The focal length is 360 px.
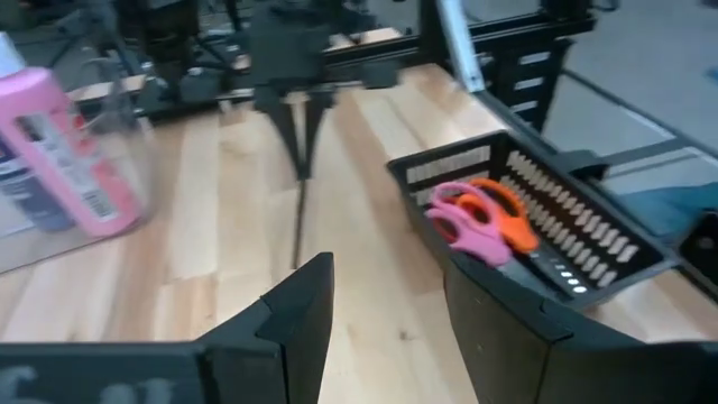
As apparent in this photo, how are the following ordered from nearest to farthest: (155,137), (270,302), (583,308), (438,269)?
(270,302), (583,308), (438,269), (155,137)

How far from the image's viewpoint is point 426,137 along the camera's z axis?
1.325 feet

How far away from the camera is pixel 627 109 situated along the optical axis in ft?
5.851

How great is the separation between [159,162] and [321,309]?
40.5cm

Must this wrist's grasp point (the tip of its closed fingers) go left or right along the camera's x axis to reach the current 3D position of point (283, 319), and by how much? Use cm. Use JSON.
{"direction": "left", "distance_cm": 2.4}

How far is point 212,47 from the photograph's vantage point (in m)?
0.487

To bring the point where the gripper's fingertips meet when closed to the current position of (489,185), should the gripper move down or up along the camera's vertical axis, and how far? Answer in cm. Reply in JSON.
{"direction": "up", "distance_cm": 3.6}

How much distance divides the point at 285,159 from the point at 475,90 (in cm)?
26.0

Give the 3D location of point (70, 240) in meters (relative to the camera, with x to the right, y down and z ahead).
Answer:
(-0.265, 0.032, 0.327)

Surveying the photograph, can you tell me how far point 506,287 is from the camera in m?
0.080

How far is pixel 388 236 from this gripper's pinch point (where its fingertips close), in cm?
19.3

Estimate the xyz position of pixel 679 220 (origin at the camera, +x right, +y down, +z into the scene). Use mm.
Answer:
(474, 22, 536)

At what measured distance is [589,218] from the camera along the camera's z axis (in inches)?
9.61

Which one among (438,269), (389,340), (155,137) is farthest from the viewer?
(155,137)

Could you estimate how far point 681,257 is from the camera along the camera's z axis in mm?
245

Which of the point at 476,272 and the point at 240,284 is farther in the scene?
the point at 240,284

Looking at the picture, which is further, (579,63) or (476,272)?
(579,63)

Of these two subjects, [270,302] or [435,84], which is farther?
[435,84]

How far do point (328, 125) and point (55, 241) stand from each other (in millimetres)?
295

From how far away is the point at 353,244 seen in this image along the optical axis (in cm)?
29.9

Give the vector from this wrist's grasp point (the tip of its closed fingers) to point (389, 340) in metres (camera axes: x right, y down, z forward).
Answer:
(0.008, 0.069, 0.127)

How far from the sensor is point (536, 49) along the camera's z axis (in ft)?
1.860

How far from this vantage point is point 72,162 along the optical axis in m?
0.277

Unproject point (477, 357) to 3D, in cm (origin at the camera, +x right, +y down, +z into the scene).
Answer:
(2.7, 3.5, 8.4)

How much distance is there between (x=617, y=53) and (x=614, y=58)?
4.19 inches

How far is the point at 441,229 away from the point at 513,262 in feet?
0.185

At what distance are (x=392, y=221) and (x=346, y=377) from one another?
13.5 centimetres
